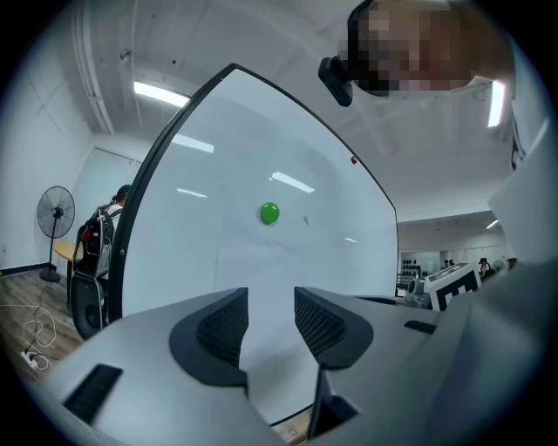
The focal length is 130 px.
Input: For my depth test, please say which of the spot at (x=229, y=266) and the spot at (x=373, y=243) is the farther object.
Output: The spot at (x=373, y=243).
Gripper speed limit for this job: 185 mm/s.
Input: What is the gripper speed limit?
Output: The gripper speed limit is 185 mm/s.
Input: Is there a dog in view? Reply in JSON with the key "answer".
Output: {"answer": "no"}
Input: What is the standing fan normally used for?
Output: It is used to move air and cool people or a room.
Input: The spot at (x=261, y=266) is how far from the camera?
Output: 0.192 meters.
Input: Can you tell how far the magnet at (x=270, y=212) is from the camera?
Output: 0.214 meters.
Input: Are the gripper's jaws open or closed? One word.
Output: Open
